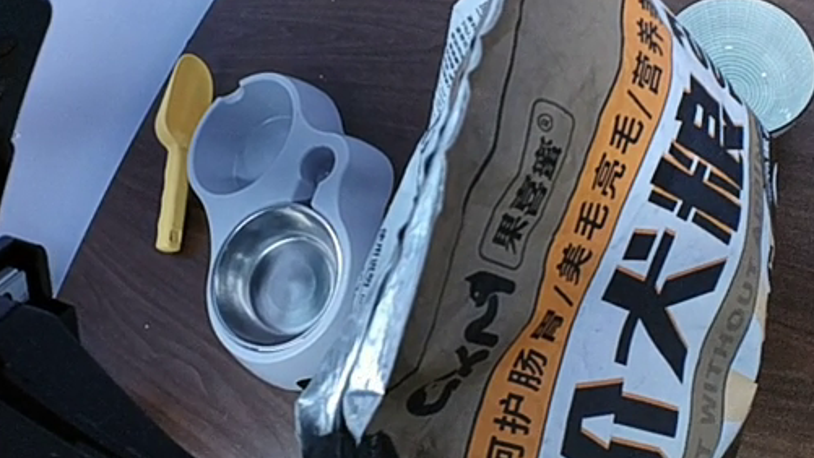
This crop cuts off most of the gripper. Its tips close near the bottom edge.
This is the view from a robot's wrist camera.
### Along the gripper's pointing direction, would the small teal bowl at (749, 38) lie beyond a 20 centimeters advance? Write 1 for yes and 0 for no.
1

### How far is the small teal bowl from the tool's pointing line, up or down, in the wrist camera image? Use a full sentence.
Measured in the wrist cam image, the small teal bowl's vertical distance from the end effector's aim line is 4.2 centimeters up.

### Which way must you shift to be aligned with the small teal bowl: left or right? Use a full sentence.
In the photo, the small teal bowl is found to the right of the gripper.

